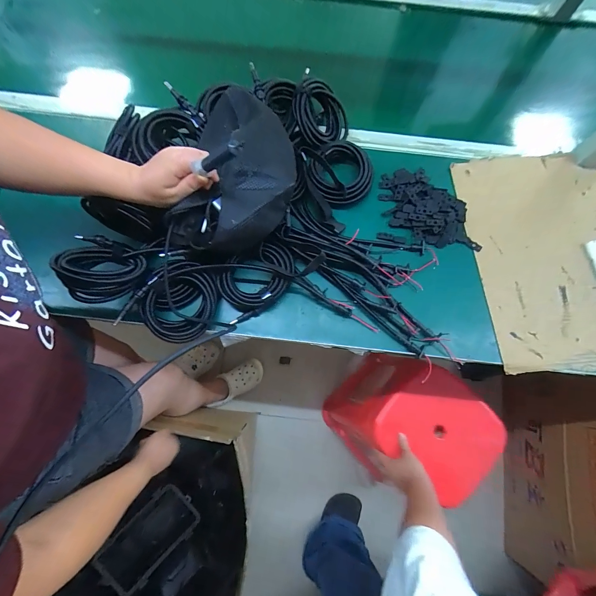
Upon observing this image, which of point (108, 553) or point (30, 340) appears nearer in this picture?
point (30, 340)

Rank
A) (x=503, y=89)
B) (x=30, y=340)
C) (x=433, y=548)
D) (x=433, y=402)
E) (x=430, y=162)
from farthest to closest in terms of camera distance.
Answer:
(x=503, y=89) → (x=433, y=402) → (x=430, y=162) → (x=433, y=548) → (x=30, y=340)

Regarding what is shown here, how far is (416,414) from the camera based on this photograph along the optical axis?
2.341 feet

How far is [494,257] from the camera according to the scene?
0.523 m

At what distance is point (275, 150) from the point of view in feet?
1.481

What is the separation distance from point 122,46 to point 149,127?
2.412ft

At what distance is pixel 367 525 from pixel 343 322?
0.858 m

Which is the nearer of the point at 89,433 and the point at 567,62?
the point at 89,433

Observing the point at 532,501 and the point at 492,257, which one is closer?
the point at 492,257

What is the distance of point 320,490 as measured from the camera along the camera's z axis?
1028 millimetres

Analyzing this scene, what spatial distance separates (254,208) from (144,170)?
0.495 feet

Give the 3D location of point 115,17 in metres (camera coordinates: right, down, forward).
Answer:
(-0.533, -0.818, 0.848)

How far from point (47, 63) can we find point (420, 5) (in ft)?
3.796

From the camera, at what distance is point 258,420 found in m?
1.110

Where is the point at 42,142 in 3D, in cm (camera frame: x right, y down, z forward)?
(-30.6, -18.6, 34.8)

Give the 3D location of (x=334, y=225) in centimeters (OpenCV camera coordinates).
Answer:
(6.5, -13.0, 52.4)

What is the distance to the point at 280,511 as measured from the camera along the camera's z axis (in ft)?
3.353

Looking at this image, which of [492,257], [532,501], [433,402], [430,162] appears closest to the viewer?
[492,257]

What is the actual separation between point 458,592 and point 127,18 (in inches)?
56.65

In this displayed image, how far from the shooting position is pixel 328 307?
0.493 metres

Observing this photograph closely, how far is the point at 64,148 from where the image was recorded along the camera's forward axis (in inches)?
14.16

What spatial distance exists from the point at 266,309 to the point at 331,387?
727 millimetres

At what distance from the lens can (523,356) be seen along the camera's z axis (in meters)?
0.468
